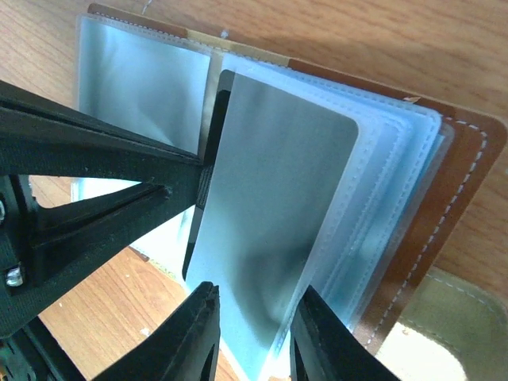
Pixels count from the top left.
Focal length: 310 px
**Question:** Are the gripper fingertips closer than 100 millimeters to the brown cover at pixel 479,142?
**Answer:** Yes

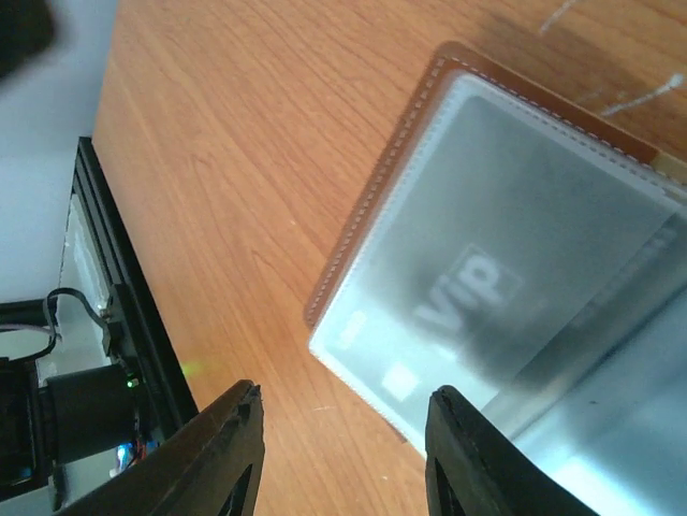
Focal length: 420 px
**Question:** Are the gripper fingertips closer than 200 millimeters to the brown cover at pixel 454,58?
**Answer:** Yes

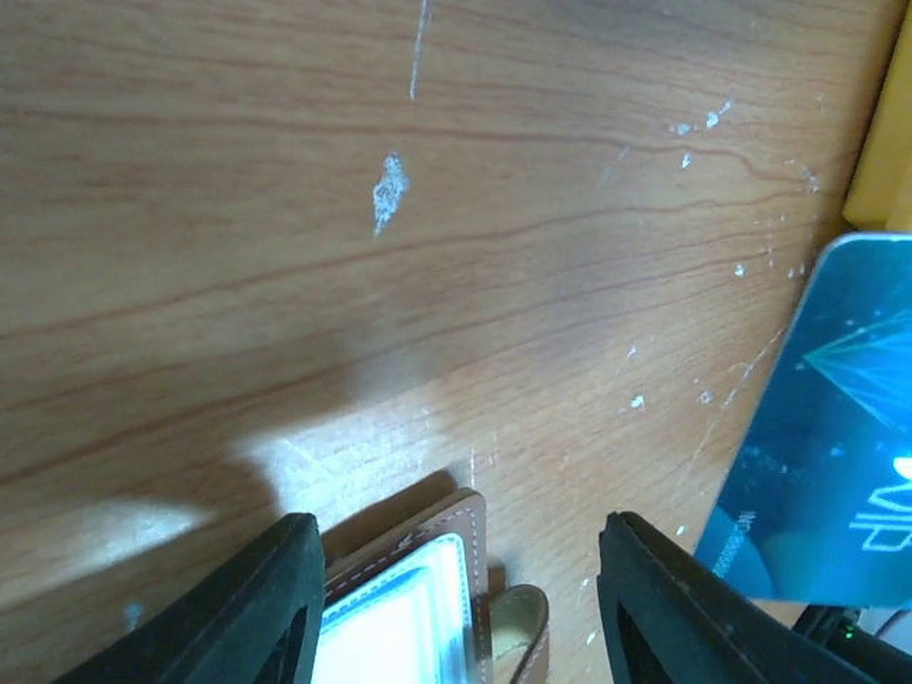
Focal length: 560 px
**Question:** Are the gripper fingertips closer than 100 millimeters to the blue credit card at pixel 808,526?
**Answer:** Yes

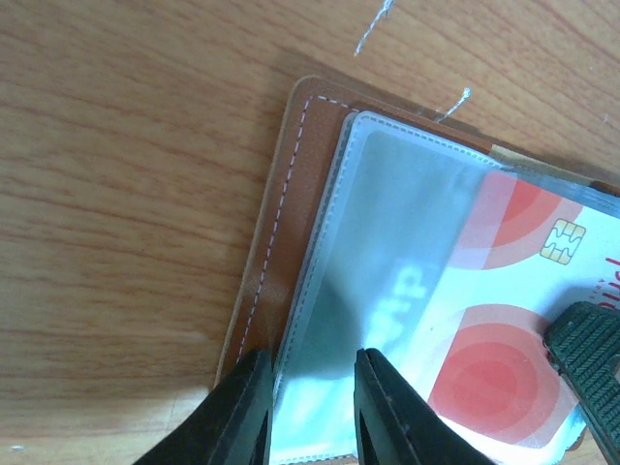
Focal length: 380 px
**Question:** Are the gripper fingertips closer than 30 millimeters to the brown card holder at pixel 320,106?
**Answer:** No

